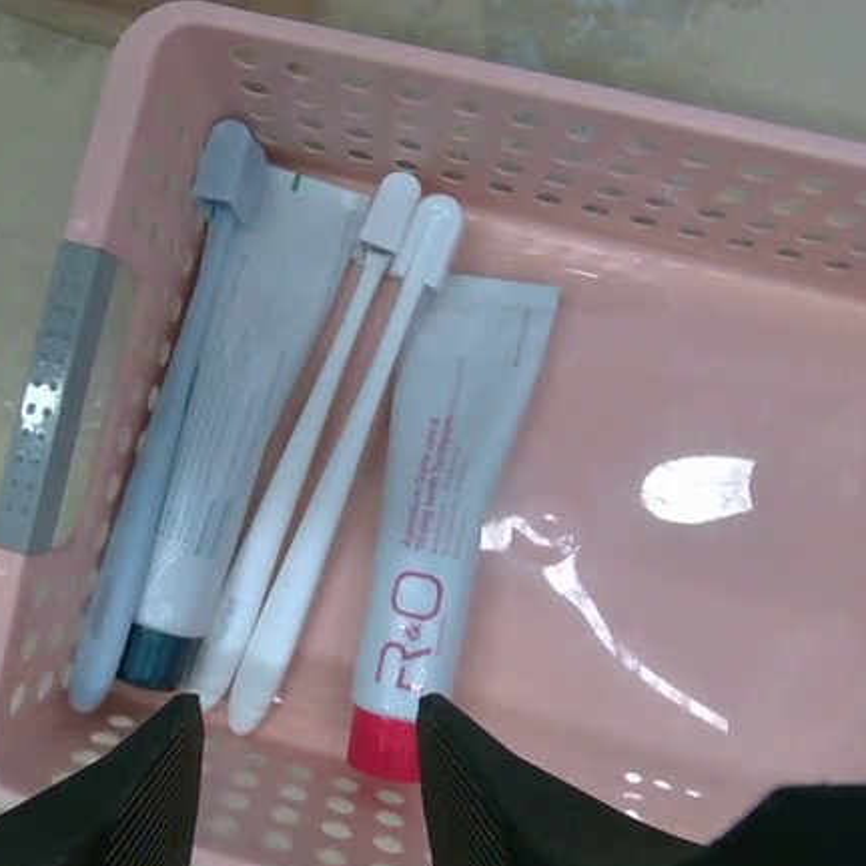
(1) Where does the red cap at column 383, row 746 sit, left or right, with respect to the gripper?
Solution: Right
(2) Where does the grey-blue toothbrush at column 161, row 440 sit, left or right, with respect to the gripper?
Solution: Left
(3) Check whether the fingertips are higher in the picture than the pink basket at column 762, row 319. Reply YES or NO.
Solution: NO
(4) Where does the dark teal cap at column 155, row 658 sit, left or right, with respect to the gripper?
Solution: Left
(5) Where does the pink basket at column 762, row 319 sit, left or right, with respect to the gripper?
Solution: Right
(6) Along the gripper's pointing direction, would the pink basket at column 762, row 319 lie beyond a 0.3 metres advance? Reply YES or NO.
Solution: NO
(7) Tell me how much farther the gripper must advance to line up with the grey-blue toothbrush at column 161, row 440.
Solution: 0.126 metres
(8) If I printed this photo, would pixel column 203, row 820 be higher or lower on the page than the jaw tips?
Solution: Lower
